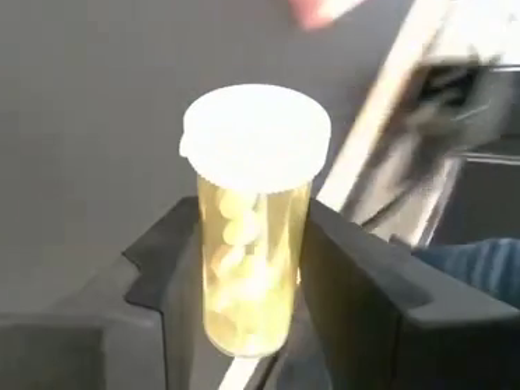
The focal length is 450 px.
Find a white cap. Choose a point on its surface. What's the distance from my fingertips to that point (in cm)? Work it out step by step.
Where the fingertips would meet: at (244, 222), depth ≈ 11.0 cm
White cap: at (256, 125), depth ≈ 8.8 cm
Ahead = object depth − fingertip depth = 8.8 − 11.0 = -2.2 cm
Right of the fingertips ≈ 0.0 cm
Down from the fingertips ≈ -2.3 cm
Straight-line distance = √(ahead² + right² + down²) = √((-2.2)² + 0.0² + (-2.3)²) = 3.2 cm
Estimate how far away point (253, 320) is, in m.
0.096
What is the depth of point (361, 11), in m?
0.249
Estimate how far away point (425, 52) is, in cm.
29.5
